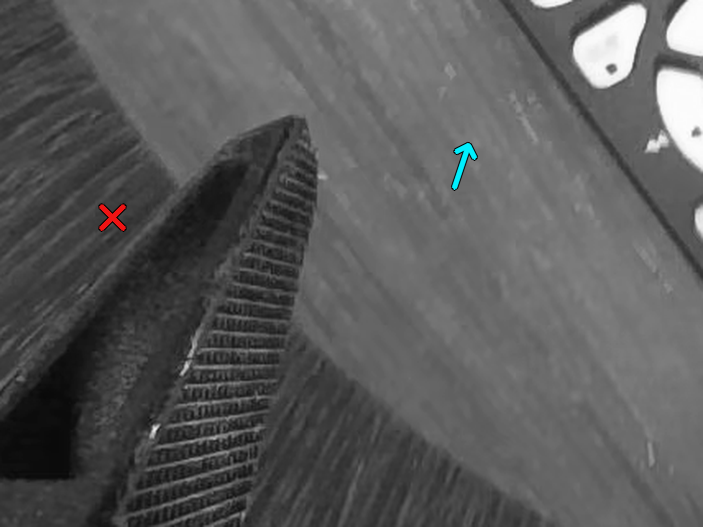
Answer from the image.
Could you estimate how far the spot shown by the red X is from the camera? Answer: It's about 16.6 centimeters away.
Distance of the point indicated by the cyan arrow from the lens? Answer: Its depth is about 16.0 centimeters.
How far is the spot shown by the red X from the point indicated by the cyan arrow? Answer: I get 5.2 centimeters.
